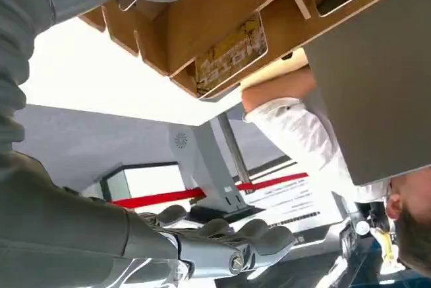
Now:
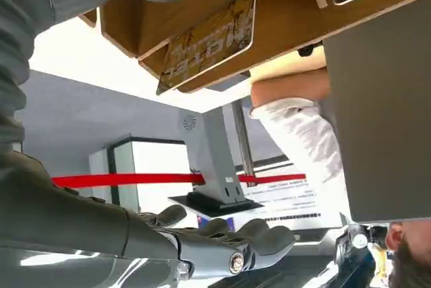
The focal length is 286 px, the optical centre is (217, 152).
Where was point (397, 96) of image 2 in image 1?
[371, 79]
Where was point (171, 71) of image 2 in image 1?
[205, 79]
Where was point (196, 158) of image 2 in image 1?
[191, 173]
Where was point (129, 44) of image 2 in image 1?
[162, 66]
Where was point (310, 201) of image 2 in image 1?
[308, 201]
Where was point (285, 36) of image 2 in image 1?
[284, 43]
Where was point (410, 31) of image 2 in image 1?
[372, 26]
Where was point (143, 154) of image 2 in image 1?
[136, 180]
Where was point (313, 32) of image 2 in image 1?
[303, 37]
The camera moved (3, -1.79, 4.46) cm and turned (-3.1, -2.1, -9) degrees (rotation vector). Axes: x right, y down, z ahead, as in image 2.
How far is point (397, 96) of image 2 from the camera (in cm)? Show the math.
In image 1: (371, 79)
Lens distortion: small
Corrected for the turn = (371, 79) rotated by (3.1, 2.1, 9) degrees = (398, 87)
Disparity in y = 87 - 96 = -9 px, too small to triangulate
Estimated depth ~ 26.3 cm
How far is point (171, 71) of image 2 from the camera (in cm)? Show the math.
In image 1: (205, 79)
Lens distortion: small
Corrected for the turn = (205, 79) rotated by (3.1, 2.1, 9) degrees = (228, 62)
Disparity in x = 228 - 171 = 57 px
Pixels from centre = 228 - 217 = 11 px
Depth = (focal length * move right - pixels from centre * move ahead) / disparity = (286 * 3 - 11 * 4.46) / 57 = (858 - 49.06) / 57 = 808.94 / 57 = 14.2 cm
